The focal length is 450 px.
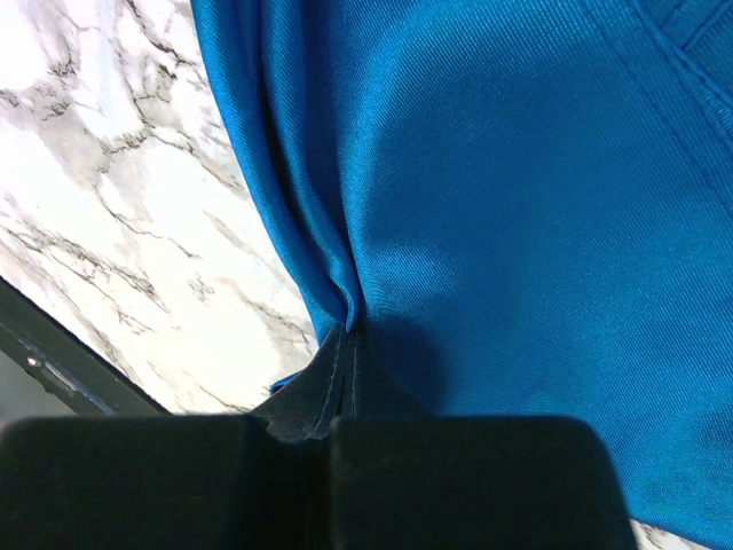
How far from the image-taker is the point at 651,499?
4.80 inches

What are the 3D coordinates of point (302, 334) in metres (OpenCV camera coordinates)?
(-0.026, 0.022, 0.175)

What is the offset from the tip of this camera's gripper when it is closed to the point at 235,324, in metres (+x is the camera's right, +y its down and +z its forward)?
(-0.052, 0.001, 0.046)

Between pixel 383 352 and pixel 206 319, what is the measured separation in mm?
102

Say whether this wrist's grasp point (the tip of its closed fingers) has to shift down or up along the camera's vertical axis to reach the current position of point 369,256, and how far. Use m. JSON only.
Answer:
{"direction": "up", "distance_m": 0.025}

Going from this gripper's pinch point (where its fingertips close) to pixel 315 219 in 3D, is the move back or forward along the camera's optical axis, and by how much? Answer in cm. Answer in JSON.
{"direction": "back", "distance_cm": 2.4}

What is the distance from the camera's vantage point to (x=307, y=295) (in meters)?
0.141

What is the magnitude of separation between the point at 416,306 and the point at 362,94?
2.26 inches

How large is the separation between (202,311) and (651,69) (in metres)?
0.184

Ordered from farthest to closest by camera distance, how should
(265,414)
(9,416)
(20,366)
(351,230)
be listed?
(9,416), (20,366), (351,230), (265,414)

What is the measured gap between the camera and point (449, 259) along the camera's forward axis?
0.381 ft

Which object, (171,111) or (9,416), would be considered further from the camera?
(9,416)

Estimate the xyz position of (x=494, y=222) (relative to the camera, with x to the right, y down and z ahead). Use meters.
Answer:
(0.029, -0.013, 0.107)

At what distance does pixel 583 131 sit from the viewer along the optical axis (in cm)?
8.7

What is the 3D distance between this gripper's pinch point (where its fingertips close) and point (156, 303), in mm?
122

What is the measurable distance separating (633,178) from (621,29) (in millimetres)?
28

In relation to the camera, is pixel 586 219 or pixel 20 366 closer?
pixel 586 219

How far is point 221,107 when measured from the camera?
0.113m

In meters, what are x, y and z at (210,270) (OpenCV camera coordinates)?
(-0.065, -0.003, 0.183)

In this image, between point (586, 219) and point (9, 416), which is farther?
point (9, 416)

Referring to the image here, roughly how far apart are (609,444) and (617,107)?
89 millimetres

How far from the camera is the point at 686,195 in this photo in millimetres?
86

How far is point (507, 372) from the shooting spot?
0.128 m

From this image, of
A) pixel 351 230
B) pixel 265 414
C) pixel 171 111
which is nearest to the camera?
pixel 265 414

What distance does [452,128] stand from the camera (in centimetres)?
9.7

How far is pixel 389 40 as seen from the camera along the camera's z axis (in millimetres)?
95

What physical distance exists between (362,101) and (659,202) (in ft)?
0.221
